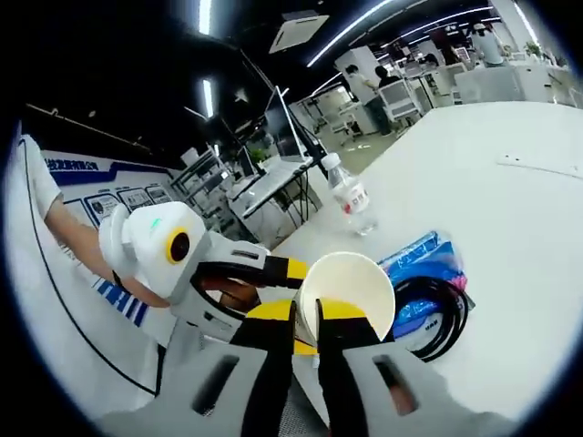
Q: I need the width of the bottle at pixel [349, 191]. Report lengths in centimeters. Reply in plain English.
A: That'd be about 5.6 cm.
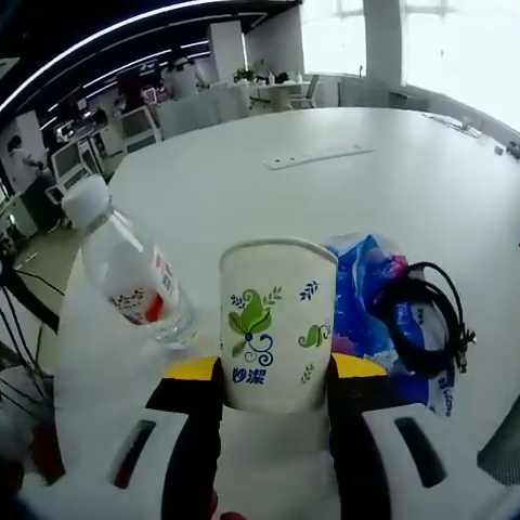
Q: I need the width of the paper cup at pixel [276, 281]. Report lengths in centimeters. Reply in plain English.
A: That'd be about 5.3 cm.
